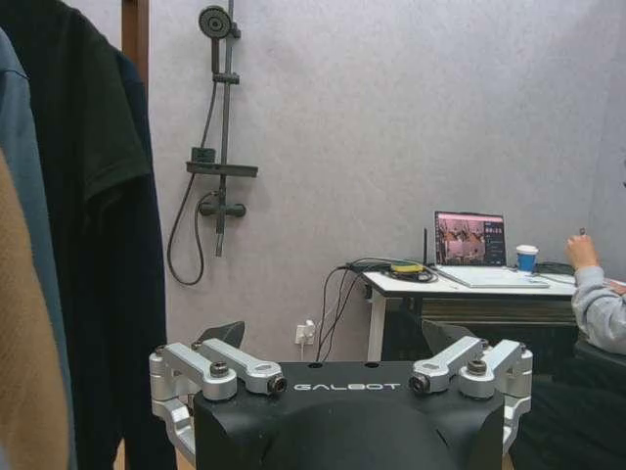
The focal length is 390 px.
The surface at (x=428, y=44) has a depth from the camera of 1.74 m.
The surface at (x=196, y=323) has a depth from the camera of 1.74 m.
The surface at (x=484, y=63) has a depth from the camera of 1.79 m.
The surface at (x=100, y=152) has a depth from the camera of 0.47 m.
